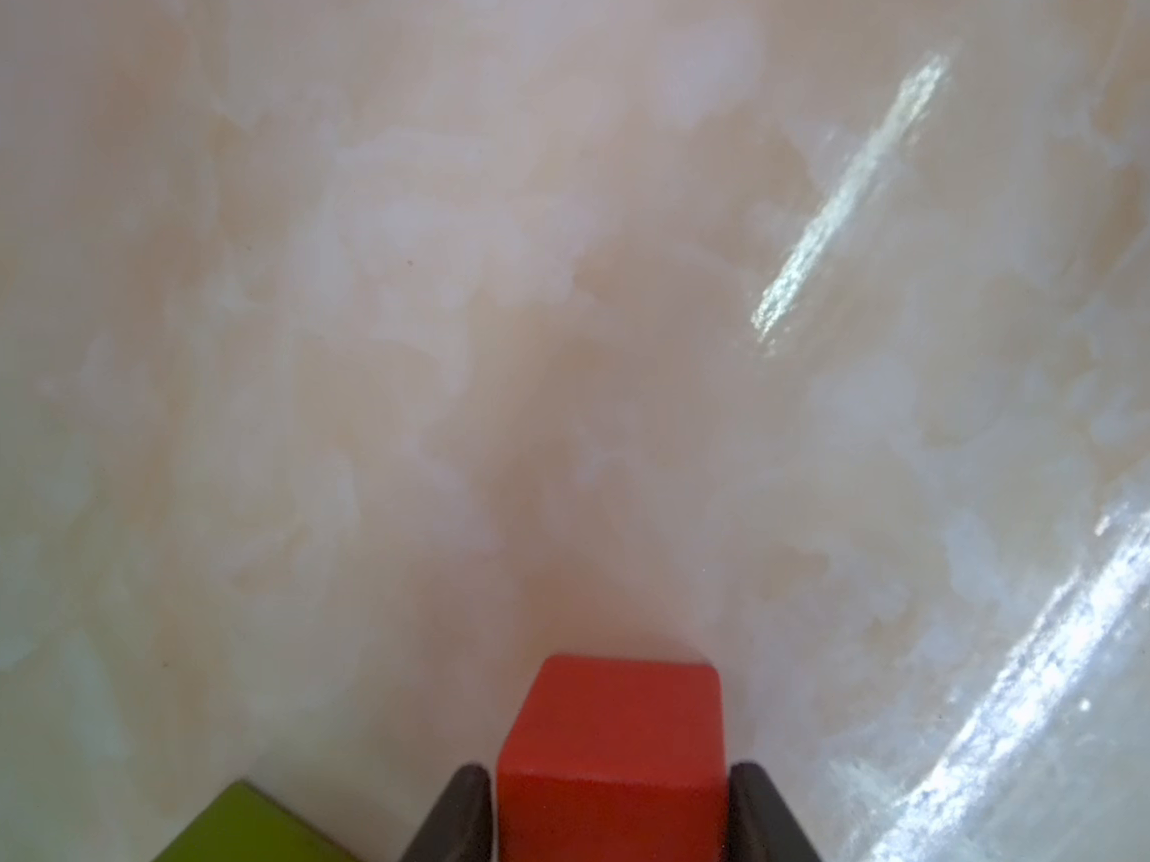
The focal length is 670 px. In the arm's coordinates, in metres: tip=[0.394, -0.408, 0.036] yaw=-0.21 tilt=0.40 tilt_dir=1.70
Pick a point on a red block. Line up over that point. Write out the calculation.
Red block: pixel (613, 823)
Going straight down, the gripper lands at: (614, 795)
Error right in the image ≈ 0.001 m
Error up in the image ≈ 0.004 m
Image right, in the arm's axes = (cos(yaw), sin(yaw)) = (cos(-0.21), sin(-0.21)) = (0.978, -0.208)
Image up, in the arm's axes = (-sin(yaw), cos(yaw)) = (0.208, 0.978)
Move = error right × image right + error up × image up = 0.001 × (0.978, -0.208) + 0.004 × (0.208, 0.978) = (0.002, 0.004) m
Goal = tip + move = (0.394, -0.408) + (0.002, 0.004) = (0.396, -0.404) m
Length of the move = √(0.002² + 0.004²) = 0.004 m
Already lined up (within 0.02 m)? 0.004 < 0.02, so yes
